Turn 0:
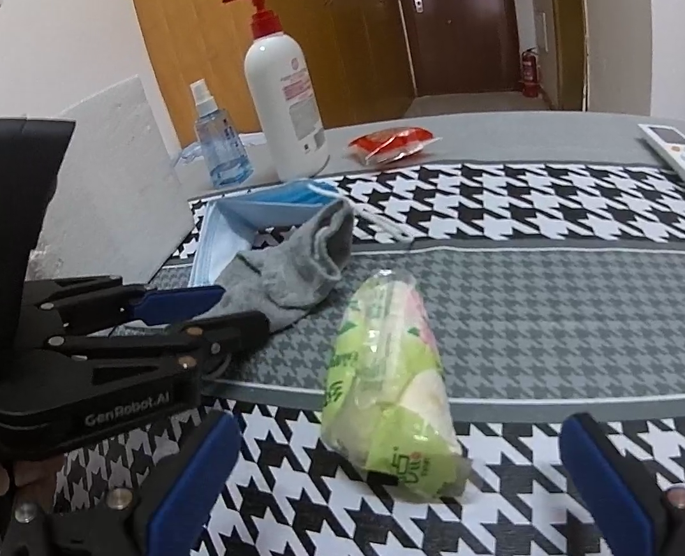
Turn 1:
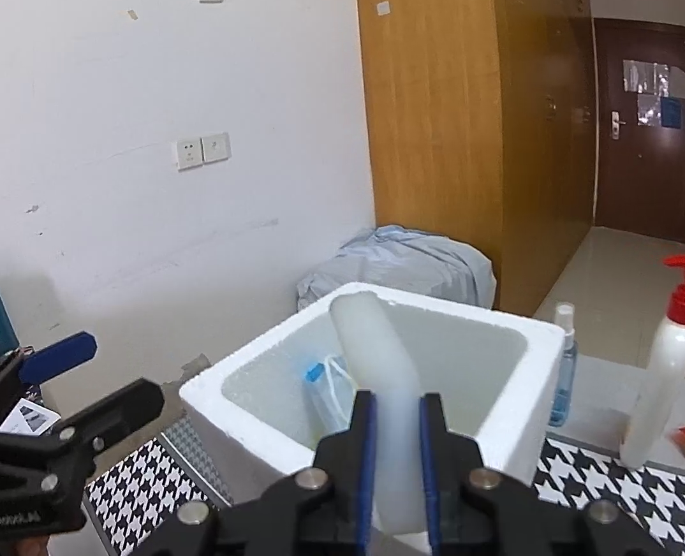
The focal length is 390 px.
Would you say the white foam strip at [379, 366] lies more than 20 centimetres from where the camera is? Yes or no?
No.

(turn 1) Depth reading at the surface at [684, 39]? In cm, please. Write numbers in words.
One hundred eighty-seven centimetres.

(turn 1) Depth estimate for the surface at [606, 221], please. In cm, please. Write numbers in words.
Three hundred four centimetres.

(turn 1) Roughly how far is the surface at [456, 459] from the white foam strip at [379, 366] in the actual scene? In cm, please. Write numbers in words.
Six centimetres.

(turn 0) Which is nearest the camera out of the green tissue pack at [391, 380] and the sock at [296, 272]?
The green tissue pack.

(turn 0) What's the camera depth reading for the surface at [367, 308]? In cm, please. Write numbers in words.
Sixteen centimetres.

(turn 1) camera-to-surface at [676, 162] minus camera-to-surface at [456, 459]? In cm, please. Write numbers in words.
Two hundred twenty-eight centimetres.

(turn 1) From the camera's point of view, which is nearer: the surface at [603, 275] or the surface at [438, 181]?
The surface at [438, 181].

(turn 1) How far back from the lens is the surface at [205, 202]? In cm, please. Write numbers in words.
One hundred eleven centimetres.

